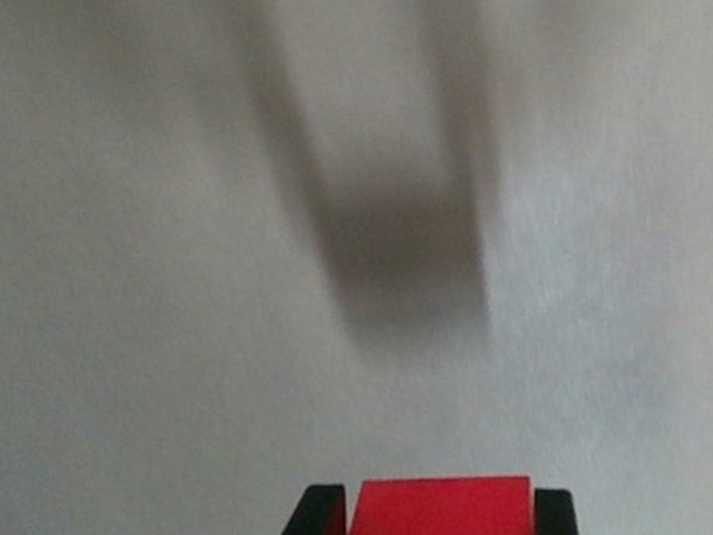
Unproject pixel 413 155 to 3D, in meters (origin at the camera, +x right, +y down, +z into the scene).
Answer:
(0.014, -0.026, 0.195)

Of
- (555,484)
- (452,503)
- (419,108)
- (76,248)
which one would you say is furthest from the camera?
(555,484)

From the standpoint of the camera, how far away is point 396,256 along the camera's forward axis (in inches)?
8.22

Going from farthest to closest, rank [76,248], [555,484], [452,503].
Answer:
1. [555,484]
2. [76,248]
3. [452,503]

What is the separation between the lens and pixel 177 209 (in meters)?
0.210

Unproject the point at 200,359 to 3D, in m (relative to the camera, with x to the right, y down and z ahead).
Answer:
(-0.040, 0.024, 0.231)

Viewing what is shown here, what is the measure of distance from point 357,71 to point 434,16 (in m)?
0.021

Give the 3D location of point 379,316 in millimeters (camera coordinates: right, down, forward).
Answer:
(6, 13, 218)

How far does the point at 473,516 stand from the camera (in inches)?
5.76

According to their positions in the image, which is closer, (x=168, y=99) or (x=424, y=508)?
(x=424, y=508)

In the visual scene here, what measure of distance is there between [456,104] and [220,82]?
53mm

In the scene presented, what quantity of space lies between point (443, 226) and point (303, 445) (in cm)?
8.0

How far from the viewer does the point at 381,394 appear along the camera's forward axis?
230mm

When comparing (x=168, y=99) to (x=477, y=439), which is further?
(x=477, y=439)

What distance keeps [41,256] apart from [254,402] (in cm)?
6.6

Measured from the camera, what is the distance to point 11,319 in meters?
0.232

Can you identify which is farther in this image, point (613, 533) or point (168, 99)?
point (613, 533)

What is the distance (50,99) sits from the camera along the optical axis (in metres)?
0.200

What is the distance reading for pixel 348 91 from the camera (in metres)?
0.189

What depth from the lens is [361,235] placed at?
0.207 metres

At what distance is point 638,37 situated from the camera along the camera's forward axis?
174 mm

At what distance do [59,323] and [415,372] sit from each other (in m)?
0.093

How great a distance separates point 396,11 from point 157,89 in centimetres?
5.7
